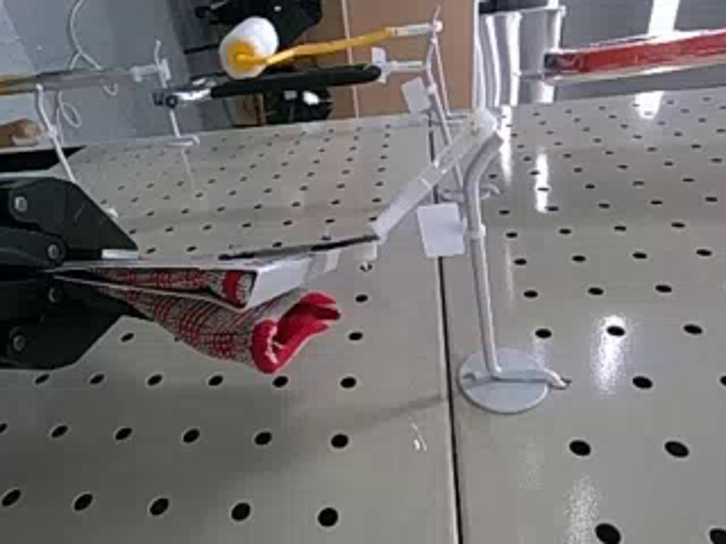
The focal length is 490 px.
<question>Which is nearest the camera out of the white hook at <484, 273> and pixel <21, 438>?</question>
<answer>white hook at <484, 273></answer>
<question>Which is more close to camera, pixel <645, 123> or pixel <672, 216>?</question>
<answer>pixel <672, 216></answer>
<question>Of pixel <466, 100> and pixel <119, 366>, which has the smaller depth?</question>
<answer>pixel <119, 366></answer>
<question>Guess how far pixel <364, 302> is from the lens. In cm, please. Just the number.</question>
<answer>24.9</answer>
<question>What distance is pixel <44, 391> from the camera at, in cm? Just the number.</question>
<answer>21.5</answer>
